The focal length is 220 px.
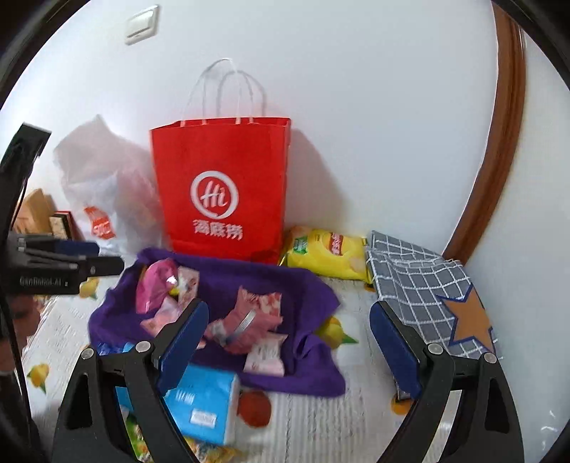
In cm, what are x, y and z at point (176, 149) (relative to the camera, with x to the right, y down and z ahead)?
(-17.7, -14.5, 29.0)

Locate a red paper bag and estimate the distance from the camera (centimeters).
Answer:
[224,189], 32.6 centimeters

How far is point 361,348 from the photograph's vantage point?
296mm

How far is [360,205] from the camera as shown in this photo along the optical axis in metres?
0.450

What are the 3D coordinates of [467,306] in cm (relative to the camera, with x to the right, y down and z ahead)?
(36.9, 13.2, 33.2)

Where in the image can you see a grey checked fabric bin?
(428, 285)

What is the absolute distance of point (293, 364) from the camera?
0.258 metres

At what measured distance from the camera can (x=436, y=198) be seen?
42.0 centimetres

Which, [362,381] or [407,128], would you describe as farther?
[407,128]

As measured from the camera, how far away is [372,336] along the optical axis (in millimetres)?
315

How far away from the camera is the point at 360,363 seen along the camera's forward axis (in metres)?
0.275

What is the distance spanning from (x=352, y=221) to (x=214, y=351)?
0.378m

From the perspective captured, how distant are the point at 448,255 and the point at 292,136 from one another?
499 millimetres

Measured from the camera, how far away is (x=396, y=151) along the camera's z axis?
370 mm

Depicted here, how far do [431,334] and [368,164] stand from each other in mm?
335

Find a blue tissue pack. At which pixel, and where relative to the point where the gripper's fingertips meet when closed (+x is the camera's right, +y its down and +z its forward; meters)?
[203,402], offset (-0.089, 0.128, 0.039)

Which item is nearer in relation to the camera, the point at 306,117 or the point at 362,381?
the point at 362,381

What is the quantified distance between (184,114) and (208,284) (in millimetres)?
333

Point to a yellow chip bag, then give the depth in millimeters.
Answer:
(328, 256), 415 millimeters

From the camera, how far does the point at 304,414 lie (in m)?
0.214

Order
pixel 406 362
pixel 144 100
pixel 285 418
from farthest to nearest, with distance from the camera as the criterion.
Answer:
pixel 144 100
pixel 285 418
pixel 406 362
